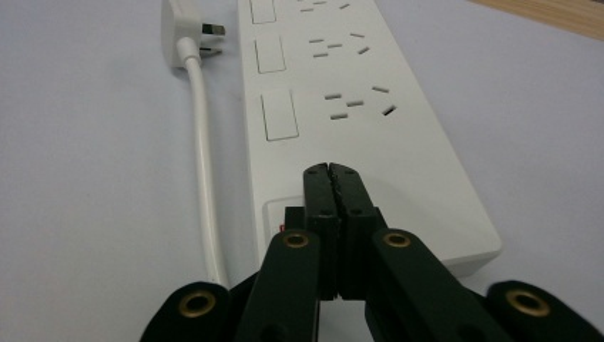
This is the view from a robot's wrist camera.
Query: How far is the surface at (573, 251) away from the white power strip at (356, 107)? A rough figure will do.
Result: Straight line: 11 centimetres.
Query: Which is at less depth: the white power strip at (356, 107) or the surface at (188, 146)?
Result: The white power strip at (356, 107), by the look of it.
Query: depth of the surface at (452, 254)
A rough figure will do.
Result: Around 10 centimetres.
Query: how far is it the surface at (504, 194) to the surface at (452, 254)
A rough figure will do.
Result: The distance is about 6 centimetres.
